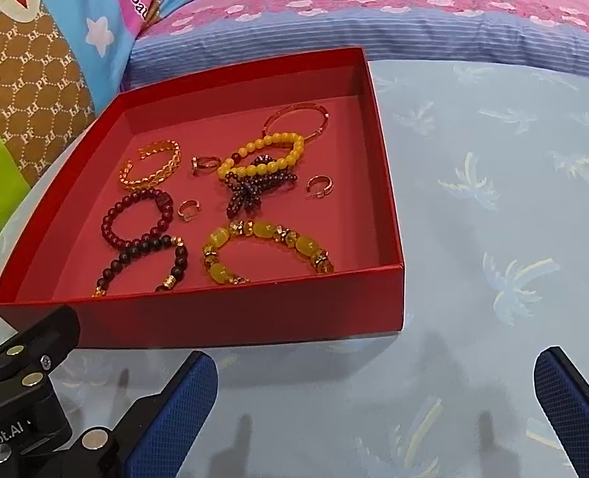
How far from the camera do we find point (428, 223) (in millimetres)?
220

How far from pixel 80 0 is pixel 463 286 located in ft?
1.83

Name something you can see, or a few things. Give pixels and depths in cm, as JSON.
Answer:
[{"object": "pale blue palm-print table", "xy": [565, 265], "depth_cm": 17.8}]

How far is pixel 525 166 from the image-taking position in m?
0.24

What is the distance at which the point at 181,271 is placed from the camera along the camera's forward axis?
229 mm

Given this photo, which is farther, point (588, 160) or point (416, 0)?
point (416, 0)

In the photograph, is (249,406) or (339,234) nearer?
(249,406)

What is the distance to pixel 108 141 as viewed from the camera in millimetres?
331

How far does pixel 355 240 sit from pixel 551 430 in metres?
0.14

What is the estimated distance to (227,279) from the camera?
0.706 feet

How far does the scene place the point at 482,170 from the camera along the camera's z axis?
0.24 meters

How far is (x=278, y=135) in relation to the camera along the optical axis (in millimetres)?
295

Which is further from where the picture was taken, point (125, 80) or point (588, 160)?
point (125, 80)

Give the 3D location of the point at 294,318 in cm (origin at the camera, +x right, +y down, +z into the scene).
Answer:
(-0.1, 3.4, 16.9)

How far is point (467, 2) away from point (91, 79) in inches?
20.16

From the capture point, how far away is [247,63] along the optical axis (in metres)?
0.32

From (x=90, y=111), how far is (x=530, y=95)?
50.9 centimetres

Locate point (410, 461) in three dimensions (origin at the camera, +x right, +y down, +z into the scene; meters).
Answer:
(0.044, 0.092, 0.138)
